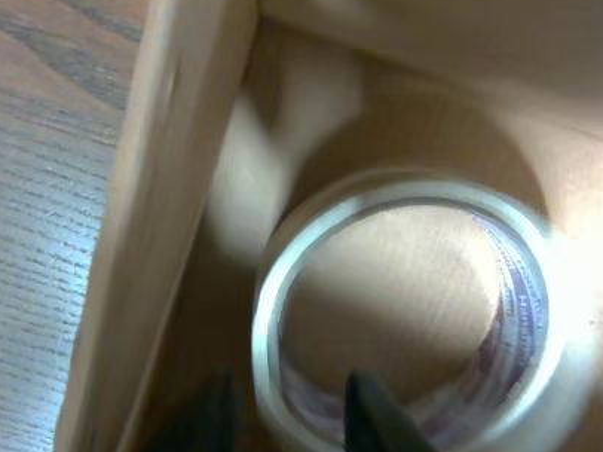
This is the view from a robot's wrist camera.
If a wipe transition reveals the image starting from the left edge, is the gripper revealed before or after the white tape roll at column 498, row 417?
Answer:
Before.
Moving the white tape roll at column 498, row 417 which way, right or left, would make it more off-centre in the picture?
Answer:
Right.
